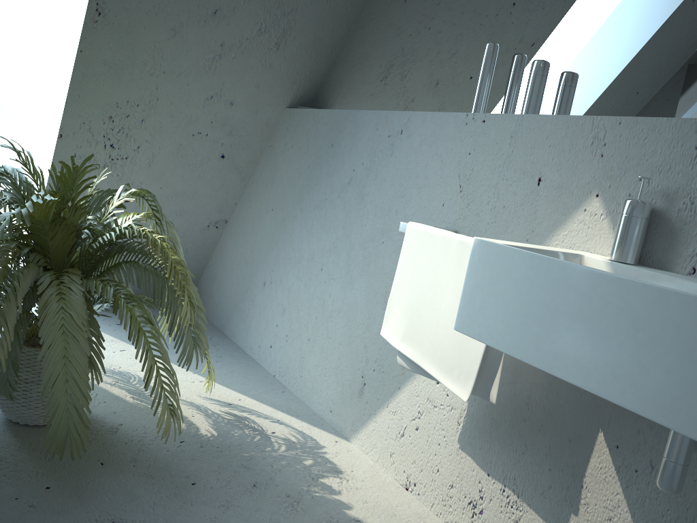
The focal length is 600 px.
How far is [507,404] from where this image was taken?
166cm

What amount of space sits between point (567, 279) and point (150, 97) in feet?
6.97

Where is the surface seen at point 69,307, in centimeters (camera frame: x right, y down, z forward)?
(-76, 13, 164)

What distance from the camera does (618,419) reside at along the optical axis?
1.39 metres

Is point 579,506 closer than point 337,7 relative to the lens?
Yes

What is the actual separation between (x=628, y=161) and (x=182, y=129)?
2023 mm

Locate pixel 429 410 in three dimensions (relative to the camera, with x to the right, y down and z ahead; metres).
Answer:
(0.26, 0.47, 1.91)

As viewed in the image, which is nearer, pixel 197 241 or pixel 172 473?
pixel 172 473

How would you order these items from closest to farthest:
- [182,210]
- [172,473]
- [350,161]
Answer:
[172,473], [350,161], [182,210]

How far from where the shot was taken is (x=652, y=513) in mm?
1311

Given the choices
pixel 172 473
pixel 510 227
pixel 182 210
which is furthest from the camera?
pixel 182 210

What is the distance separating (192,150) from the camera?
9.55 feet

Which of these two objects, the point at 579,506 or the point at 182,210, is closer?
the point at 579,506

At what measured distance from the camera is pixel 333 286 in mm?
2431

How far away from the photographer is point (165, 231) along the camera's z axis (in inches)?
89.9

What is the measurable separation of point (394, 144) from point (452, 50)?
0.38 metres

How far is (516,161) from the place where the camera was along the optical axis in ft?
5.57

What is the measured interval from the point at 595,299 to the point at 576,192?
0.59 metres

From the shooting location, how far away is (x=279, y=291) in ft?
9.23

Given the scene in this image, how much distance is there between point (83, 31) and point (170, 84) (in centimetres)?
40

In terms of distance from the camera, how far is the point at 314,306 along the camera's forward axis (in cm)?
254

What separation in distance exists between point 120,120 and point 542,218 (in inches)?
75.3

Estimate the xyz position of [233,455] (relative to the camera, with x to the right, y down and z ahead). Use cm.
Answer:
(-38, 64, 199)
